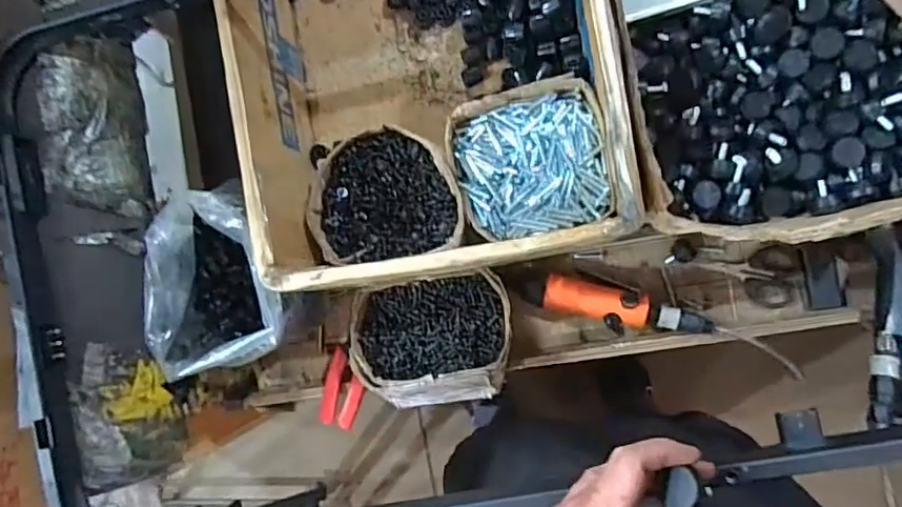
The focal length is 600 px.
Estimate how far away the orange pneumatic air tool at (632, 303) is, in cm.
69.5
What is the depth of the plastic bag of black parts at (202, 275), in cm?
62.8
